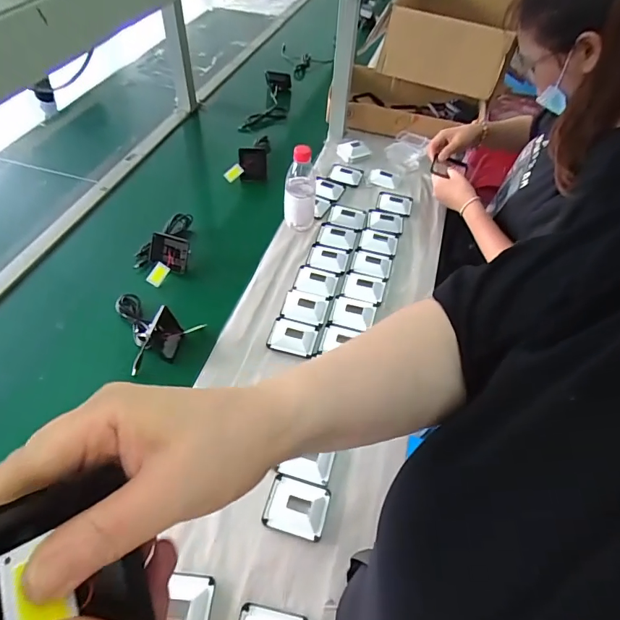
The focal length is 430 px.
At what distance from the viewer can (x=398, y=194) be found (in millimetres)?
1065

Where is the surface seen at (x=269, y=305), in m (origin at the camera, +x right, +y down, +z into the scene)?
(-0.077, -0.009, 0.822)

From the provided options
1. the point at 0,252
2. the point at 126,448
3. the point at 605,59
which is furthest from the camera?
the point at 0,252

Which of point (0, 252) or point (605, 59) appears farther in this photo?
point (0, 252)

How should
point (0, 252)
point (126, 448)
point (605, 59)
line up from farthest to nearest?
1. point (0, 252)
2. point (605, 59)
3. point (126, 448)

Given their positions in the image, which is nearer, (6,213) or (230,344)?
(230,344)

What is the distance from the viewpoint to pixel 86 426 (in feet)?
0.54

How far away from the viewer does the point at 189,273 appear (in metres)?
0.87

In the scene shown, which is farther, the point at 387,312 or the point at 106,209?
the point at 106,209

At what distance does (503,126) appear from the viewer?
3.556 ft

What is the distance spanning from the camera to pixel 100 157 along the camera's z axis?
1.26 metres

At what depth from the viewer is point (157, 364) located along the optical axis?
711 millimetres

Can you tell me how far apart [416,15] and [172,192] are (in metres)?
0.98

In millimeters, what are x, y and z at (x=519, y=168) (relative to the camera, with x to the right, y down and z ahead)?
(446, -300, 922)

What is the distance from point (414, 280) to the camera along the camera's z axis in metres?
0.91

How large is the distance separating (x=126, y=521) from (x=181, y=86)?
124.9 centimetres

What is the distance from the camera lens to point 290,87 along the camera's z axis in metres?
1.51

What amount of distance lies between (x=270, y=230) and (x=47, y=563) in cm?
105.8

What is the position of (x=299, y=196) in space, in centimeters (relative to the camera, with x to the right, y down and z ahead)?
(-2.2, -23.5, 89.3)

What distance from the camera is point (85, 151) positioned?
1.23 m

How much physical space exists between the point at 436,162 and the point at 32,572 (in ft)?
3.48

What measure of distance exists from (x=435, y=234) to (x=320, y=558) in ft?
2.33

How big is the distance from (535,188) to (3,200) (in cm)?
112.0
